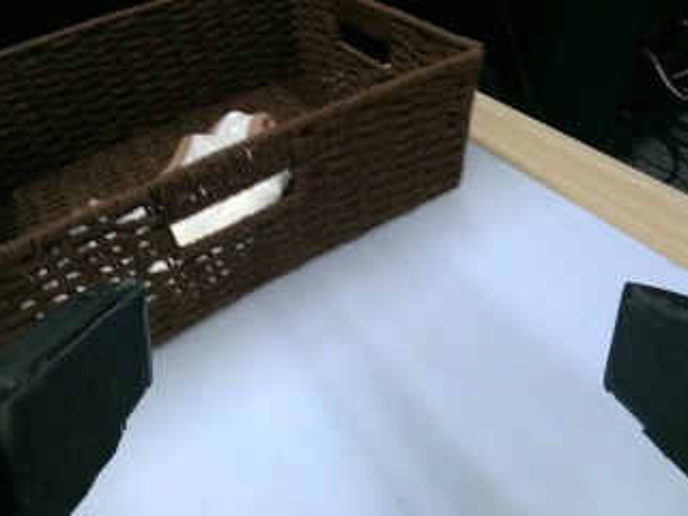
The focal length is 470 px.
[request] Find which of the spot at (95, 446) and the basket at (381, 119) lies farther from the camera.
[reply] The basket at (381, 119).
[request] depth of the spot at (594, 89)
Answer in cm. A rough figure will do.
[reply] 123 centimeters.
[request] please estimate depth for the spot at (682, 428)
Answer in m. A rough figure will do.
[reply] 0.07 meters.
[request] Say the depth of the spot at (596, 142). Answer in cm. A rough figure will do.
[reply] 131 centimeters.
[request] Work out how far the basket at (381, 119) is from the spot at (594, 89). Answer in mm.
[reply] 1182 millimeters.
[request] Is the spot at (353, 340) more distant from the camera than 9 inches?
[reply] Yes.
